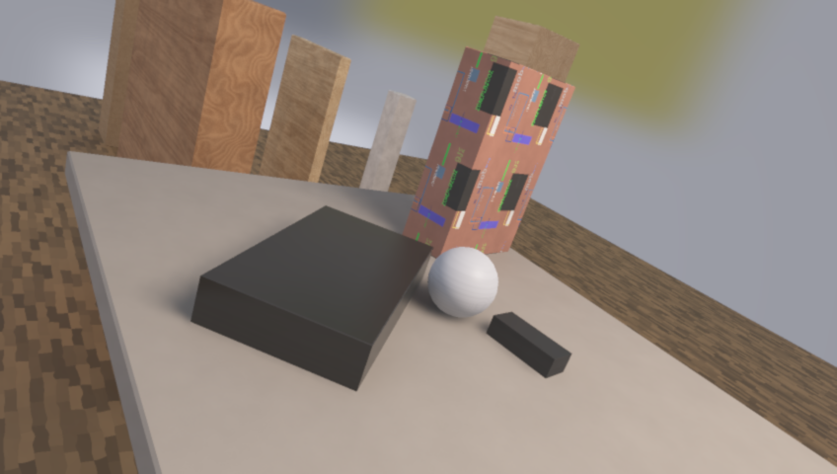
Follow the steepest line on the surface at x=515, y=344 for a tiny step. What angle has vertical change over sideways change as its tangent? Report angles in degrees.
90°.
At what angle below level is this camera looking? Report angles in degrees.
18°.
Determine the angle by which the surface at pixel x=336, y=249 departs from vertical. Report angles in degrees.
90°.
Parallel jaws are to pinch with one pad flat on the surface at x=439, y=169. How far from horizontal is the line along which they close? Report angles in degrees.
0°.
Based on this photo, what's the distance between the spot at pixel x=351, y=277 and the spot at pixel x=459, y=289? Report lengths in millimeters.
109 mm.
